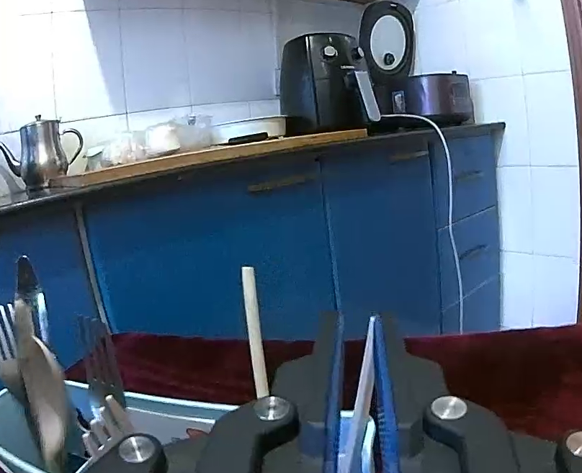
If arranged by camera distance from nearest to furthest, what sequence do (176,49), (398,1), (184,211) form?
(184,211) < (176,49) < (398,1)

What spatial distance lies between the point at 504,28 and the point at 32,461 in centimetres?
150.3

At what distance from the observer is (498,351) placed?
0.371m

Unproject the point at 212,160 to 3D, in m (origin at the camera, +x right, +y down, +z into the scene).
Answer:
(-0.127, -0.119, 0.690)

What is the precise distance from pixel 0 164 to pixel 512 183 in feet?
4.899

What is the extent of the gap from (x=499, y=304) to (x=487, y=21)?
98.2 centimetres

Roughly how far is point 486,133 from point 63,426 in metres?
1.366

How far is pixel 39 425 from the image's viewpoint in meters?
0.199

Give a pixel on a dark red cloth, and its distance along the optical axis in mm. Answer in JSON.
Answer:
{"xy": [533, 374], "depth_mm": 320}

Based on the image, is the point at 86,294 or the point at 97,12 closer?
the point at 86,294

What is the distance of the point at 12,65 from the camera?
0.883 m

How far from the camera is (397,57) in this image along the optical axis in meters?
1.415

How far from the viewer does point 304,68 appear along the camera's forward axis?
110.8cm

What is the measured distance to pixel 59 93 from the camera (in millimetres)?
972

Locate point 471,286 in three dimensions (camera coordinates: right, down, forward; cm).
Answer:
(55.3, 16.2, 128.1)

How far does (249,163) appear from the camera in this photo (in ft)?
2.490

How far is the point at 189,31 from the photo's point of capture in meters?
1.168

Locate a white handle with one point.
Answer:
(361, 403)

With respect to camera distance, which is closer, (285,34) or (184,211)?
(184,211)
